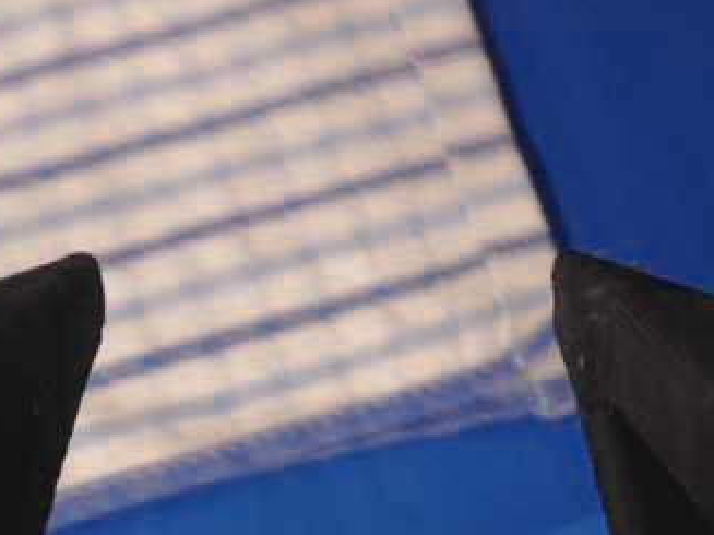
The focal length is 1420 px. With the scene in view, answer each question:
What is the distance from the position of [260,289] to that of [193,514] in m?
0.053

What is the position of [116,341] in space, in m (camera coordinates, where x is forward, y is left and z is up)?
(0.323, 0.055, -0.017)

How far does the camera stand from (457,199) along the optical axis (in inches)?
13.15

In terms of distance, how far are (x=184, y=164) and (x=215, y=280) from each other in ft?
0.100

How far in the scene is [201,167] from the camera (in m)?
0.338

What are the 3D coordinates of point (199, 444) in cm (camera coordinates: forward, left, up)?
(31.5, 3.5, -3.9)

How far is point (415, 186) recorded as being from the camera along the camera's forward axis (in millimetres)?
335

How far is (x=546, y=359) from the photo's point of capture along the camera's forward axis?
320 millimetres

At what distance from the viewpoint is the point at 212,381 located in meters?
0.319

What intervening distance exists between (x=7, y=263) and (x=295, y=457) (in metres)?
0.082

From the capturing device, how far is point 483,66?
34.6 cm

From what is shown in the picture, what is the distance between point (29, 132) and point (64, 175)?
15 mm

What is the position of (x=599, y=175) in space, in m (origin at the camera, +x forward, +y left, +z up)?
(0.336, -0.057, 0.022)

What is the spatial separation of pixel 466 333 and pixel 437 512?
0.135 ft

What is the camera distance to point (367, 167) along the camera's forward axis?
337 mm

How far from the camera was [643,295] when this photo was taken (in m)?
0.132

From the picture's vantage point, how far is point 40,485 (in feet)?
0.469

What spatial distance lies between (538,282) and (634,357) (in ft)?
0.660
